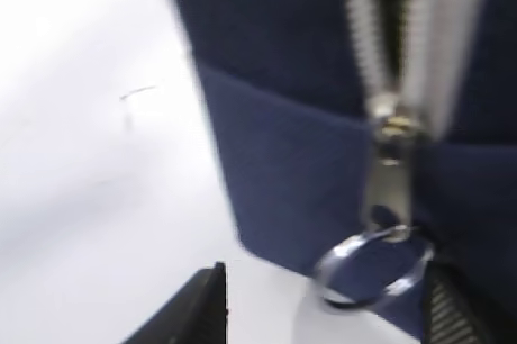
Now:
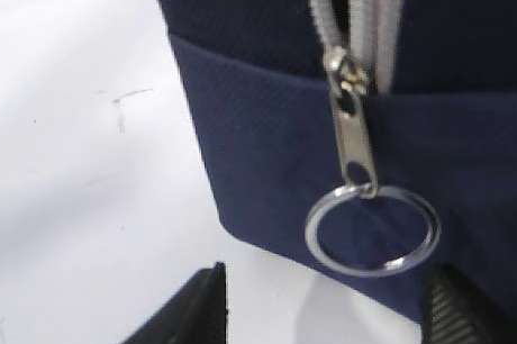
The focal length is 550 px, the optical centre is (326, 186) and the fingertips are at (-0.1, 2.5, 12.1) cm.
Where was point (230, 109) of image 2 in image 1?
[259, 140]
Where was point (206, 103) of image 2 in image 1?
[232, 132]
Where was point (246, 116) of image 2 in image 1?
[276, 148]
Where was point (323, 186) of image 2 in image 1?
[350, 222]
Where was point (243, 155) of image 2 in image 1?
[269, 187]
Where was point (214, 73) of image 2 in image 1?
[242, 104]
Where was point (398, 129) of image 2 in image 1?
[446, 177]
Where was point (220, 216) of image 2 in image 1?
[239, 235]
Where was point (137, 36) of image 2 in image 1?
[145, 32]
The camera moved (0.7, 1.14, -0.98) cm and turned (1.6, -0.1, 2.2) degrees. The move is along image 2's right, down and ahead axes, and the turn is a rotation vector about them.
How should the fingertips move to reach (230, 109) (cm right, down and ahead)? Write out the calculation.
Same point in image 1: (259, 140)
Lens distortion: small
With the camera's turn undone = (259, 140) rotated by (-1.6, 0.1, -2.2) degrees = (259, 158)
Disparity in y = 158 - 109 = 49 px
Pixels from centre = 158 - 186 = -28 px
Depth = (focal length * move down - pixels from centre * move ahead) / disparity = (550 * 1.14 - (-28) * (-0.98)) / 49 = (627 - 27.44) / 49 = 599.56 / 49 = 12.2 cm
Right of the camera = (x - centre x) * depth / focal length = (230 - 326) * 12.2 / 550 = -2.1 cm
Down from the camera = (y - centre y) * depth / focal length = (109 - 186) * 12.2 / 550 = -1.7 cm
Offset = (right, down, depth) - fingertips = (-2.1, -1.7, 12.2) - (-0.1, 2.5, 12.1) = (-2.0, -4.2, 0.1) cm
Between the fingers? no
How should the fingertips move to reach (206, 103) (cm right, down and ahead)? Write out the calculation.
Same point in image 1: (232, 132)
Lens distortion: small
With the camera's turn undone = (232, 132) rotated by (-1.6, 0.1, -2.2) degrees = (231, 151)
Disparity in y = 151 - 103 = 48 px
Pixels from centre = 151 - 186 = -35 px
Depth = (focal length * move down - pixels from centre * move ahead) / disparity = (550 * 1.14 - (-35) * (-0.98)) / 48 = (627 - 34.3) / 48 = 592.7 / 48 = 12.3 cm
Right of the camera = (x - centre x) * depth / focal length = (206 - 326) * 12.3 / 550 = -2.7 cm
Down from the camera = (y - centre y) * depth / focal length = (103 - 186) * 12.3 / 550 = -1.9 cm
Offset = (right, down, depth) - fingertips = (-2.7, -1.9, 12.3) - (-0.1, 2.5, 12.1) = (-2.6, -4.4, 0.2) cm
Between the fingers? no
